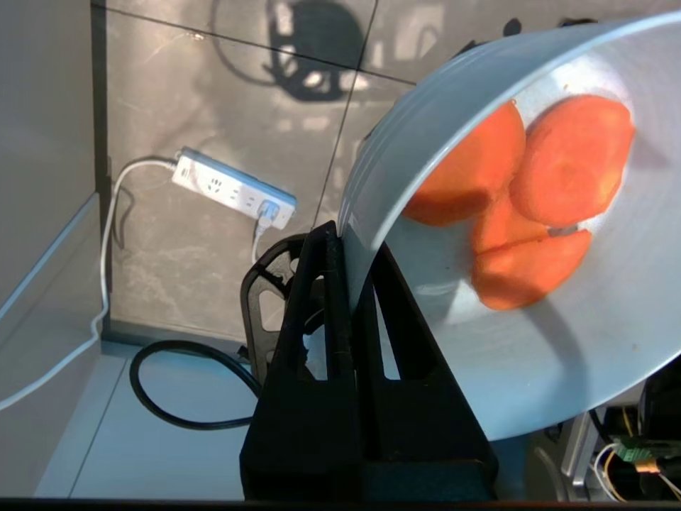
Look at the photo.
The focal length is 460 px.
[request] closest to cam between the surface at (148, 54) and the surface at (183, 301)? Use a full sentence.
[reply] Comparing the surface at (148, 54) with the surface at (183, 301), the nearer to the camera is the surface at (148, 54).
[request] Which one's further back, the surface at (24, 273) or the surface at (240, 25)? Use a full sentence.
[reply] Between the surface at (24, 273) and the surface at (240, 25), the greater distance from the camera belongs to the surface at (240, 25).
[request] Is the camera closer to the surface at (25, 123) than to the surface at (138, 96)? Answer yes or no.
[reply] Yes.
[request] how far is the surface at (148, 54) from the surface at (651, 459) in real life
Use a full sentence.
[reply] The surface at (148, 54) lies at a distance from the surface at (651, 459) of about 32 inches.
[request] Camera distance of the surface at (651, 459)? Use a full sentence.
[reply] The depth of the surface at (651, 459) is 19 inches.
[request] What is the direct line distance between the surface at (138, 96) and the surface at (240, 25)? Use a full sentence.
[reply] The Euclidean distance from the surface at (138, 96) to the surface at (240, 25) measures 8 inches.
